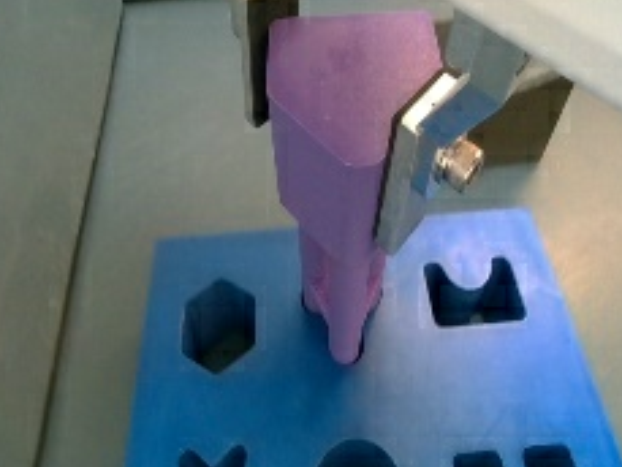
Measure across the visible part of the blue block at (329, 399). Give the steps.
Physical size ≈ 22.9 cm
Edge pixels: (134, 399), (598, 399)
Size in the image = 598 - 134 = 464 px
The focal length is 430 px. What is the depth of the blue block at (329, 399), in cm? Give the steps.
Distance = focal length × physical size / size in the image = 430 × 22.9 / 464 = 21.2 cm
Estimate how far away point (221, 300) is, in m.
0.252
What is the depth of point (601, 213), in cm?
31.7
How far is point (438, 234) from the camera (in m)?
0.252
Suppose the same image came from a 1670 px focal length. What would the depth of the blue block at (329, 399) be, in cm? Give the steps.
Distance = focal length × physical size / size in the image = 1670 × 22.9 / 464 = 82.4 cm
